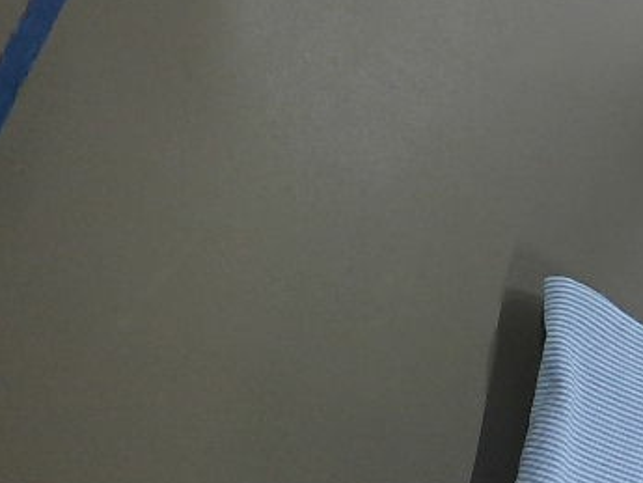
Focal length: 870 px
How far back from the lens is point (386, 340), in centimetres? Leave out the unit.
34.1
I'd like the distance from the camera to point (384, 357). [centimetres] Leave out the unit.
34.0
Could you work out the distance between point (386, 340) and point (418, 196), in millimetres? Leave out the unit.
63
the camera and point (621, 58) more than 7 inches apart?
yep
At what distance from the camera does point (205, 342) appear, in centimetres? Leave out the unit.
30.4
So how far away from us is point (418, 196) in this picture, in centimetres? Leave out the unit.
36.2
